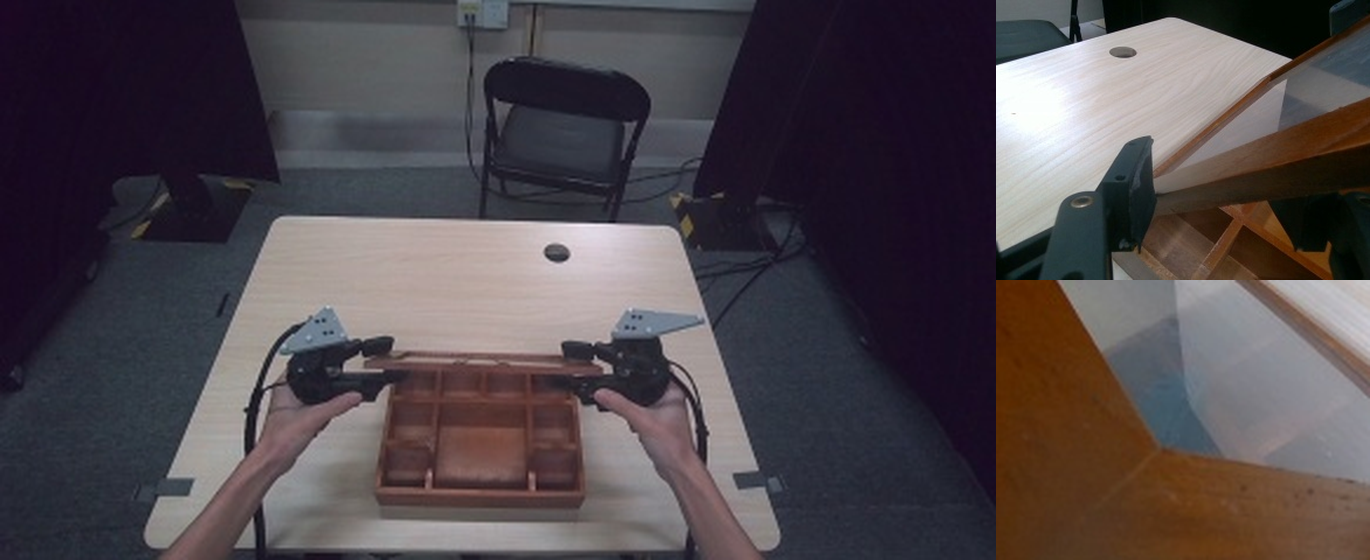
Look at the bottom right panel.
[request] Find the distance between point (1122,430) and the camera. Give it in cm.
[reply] About 6.8cm
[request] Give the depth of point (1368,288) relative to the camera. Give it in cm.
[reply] About 36.6cm
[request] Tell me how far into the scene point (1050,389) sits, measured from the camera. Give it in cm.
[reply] About 6.9cm
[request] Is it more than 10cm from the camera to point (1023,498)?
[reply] Nope
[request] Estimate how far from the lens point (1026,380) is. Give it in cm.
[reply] About 6.8cm
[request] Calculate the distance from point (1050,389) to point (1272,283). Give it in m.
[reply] About 0.366m
